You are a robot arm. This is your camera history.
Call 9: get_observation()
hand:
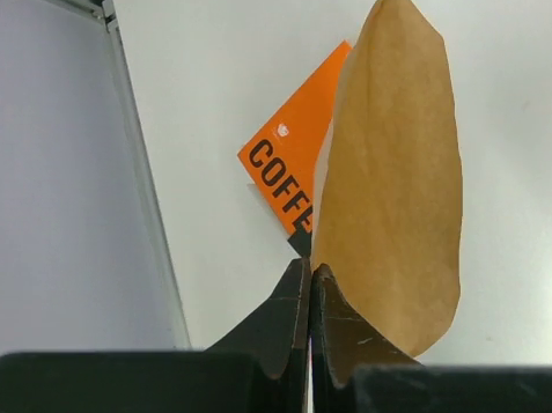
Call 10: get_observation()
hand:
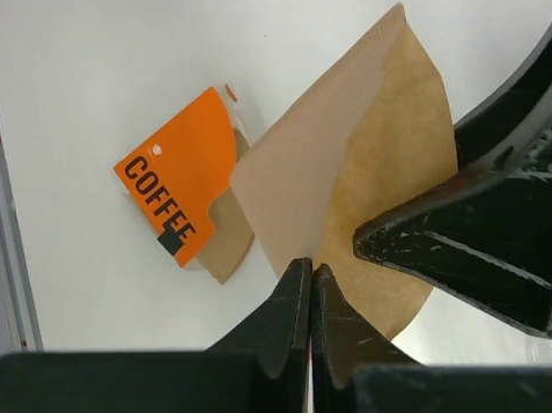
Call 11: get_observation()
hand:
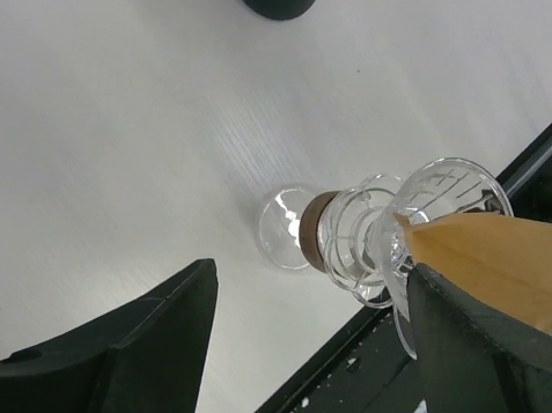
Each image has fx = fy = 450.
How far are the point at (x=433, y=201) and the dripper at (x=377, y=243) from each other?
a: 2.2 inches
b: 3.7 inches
a

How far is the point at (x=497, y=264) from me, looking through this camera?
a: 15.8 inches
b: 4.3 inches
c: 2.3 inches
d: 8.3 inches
d

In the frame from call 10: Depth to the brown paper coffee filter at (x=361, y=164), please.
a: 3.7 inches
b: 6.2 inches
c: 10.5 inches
b

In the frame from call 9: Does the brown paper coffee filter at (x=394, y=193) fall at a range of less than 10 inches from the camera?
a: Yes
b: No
a

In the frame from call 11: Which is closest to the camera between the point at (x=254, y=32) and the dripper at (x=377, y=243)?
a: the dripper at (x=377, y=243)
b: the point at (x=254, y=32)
a

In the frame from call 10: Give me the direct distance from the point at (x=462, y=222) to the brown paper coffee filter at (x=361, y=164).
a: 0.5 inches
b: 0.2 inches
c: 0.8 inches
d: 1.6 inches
d

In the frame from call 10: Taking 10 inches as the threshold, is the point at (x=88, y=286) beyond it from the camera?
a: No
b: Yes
b

